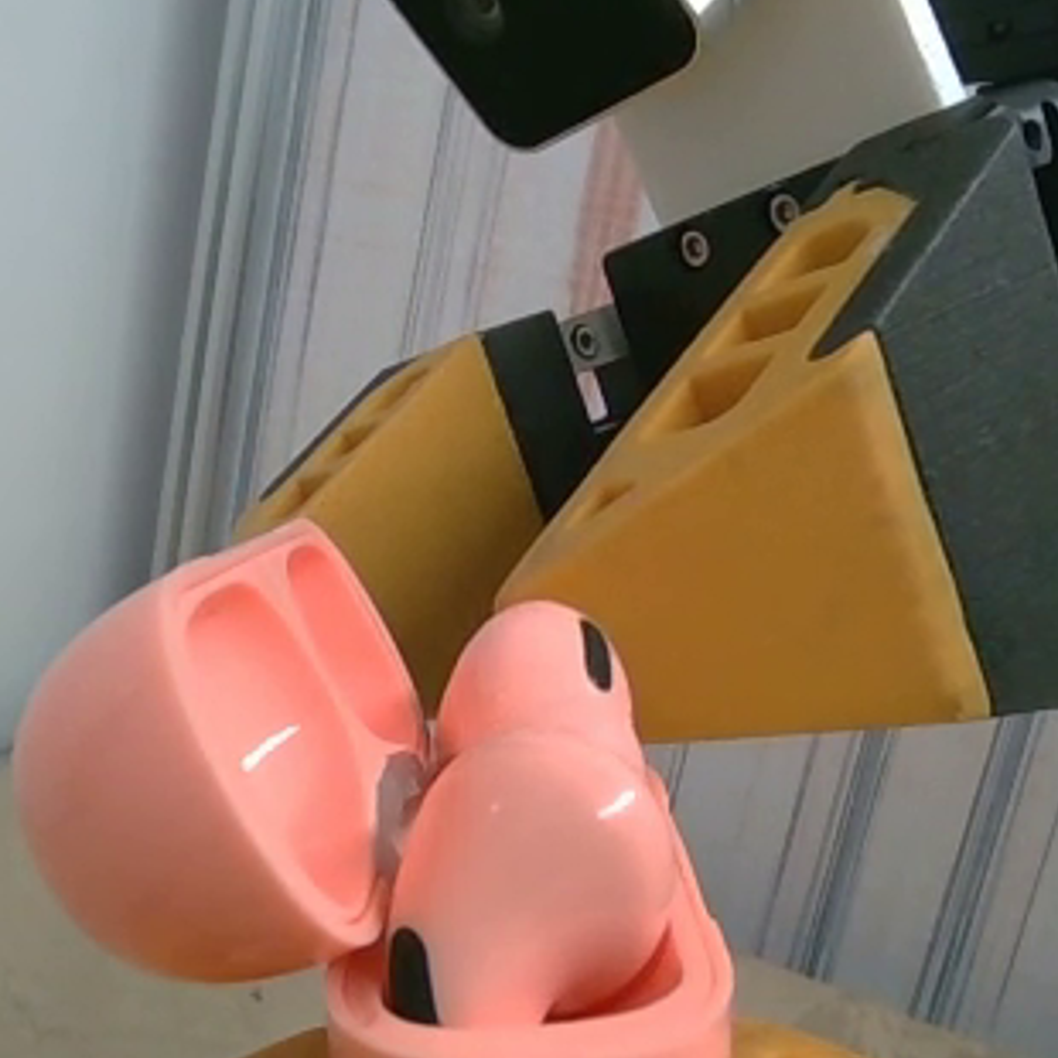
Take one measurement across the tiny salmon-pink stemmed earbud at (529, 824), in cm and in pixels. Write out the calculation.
Real span ≈ 1.5 cm
Edges: (424, 797), (681, 864)
Span in the image = √((681 - 424)² + (864 - 797)²) = 266 px
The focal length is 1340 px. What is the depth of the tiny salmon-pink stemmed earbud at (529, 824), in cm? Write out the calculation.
Distance from the camera = focal length × real span / span in the image = 1340 × 1.5 / 266 = 7.6 cm
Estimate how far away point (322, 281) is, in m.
0.870
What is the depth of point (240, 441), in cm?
91.0
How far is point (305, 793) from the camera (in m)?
0.076
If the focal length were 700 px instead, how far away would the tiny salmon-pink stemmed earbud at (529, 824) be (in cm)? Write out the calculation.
Distance from the camera = focal length × real span / span in the image = 700 × 1.5 / 266 = 3.9 cm
